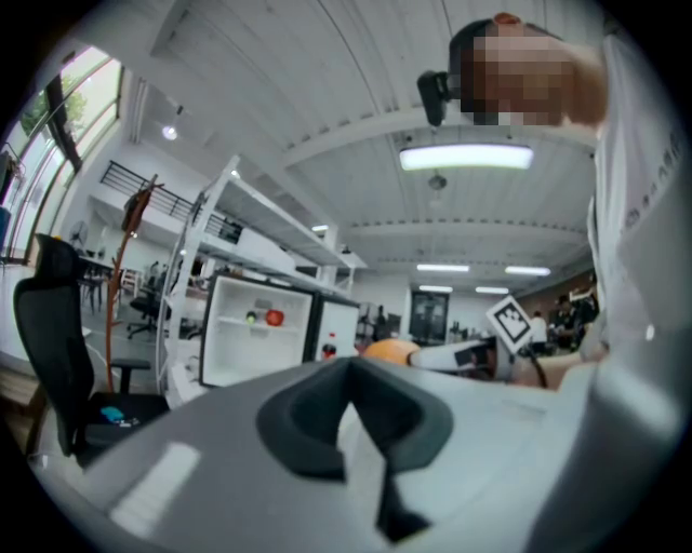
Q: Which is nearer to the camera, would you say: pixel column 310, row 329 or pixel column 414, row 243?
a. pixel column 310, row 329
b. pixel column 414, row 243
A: a
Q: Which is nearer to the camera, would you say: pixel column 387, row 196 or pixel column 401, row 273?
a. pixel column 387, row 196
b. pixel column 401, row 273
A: a
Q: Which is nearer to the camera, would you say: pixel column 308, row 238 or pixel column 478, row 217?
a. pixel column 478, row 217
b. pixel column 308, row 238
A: b
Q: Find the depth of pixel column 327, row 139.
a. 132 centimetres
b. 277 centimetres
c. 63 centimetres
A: a
